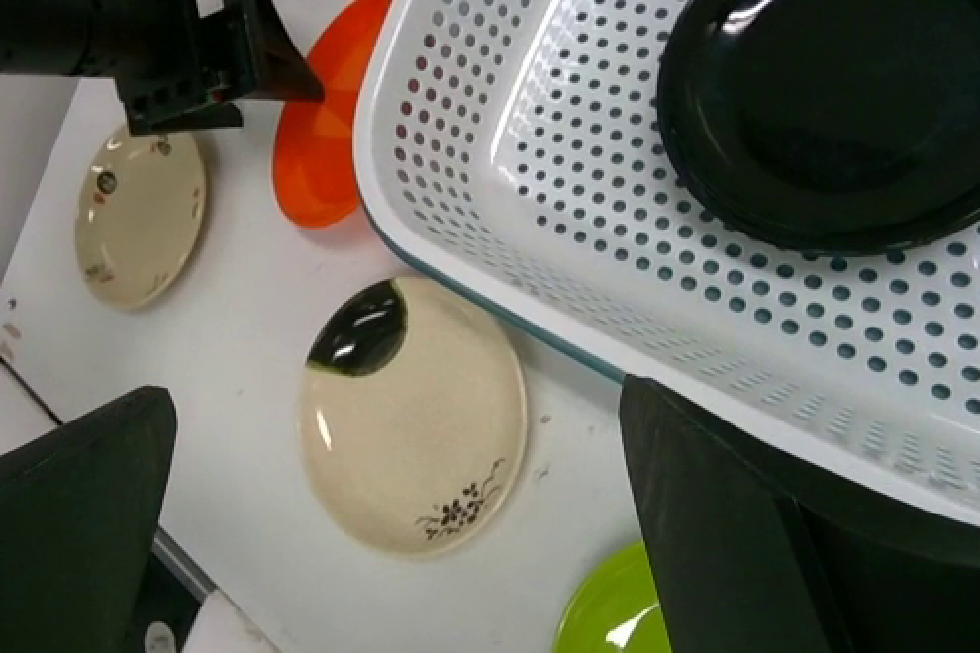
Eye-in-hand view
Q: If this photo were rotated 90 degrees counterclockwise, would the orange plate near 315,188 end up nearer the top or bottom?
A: Bottom.
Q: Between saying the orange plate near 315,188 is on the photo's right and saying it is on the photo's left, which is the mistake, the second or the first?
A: The first.
